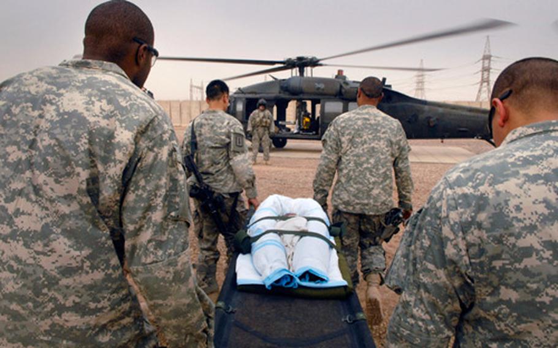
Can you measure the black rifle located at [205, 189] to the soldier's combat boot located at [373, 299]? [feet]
4.1
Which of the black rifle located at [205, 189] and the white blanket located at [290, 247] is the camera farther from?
black rifle
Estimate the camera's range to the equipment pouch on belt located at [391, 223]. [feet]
11.4
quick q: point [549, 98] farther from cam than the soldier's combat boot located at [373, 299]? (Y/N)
N
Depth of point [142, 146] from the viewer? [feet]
6.6
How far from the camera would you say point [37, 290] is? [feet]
6.4
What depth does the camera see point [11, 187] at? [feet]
6.4
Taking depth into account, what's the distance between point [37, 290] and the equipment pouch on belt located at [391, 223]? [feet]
7.0
